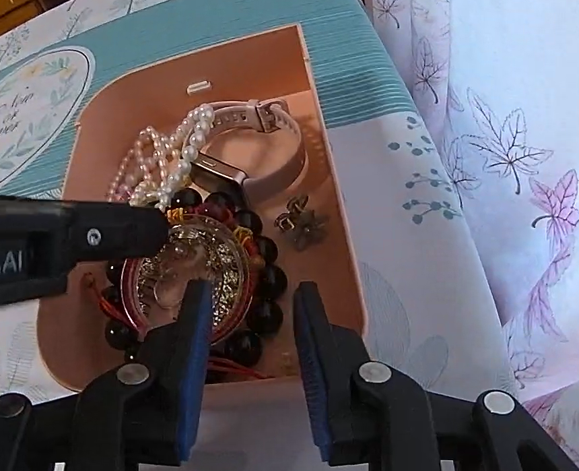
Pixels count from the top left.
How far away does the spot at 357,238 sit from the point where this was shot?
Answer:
18.9 centimetres
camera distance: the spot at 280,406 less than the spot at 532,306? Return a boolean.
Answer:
True
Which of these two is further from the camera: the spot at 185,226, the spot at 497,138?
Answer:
The spot at 497,138
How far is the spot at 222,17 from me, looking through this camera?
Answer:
32.4 centimetres
